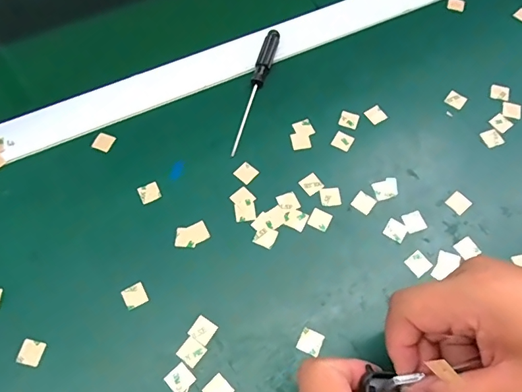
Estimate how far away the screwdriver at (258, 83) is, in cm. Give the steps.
Edges: (276, 30), (230, 156)
Actual span parallel to the image plane ~ 11.8 cm
Apparent span = sqrt((276 - 230)**2 + (156 - 30)**2) = 134 px
Focal length ~ 440 px
Distance from the camera = focal length * actual span / apparent span = 440 * 11.8 / 134 = 38.7 cm
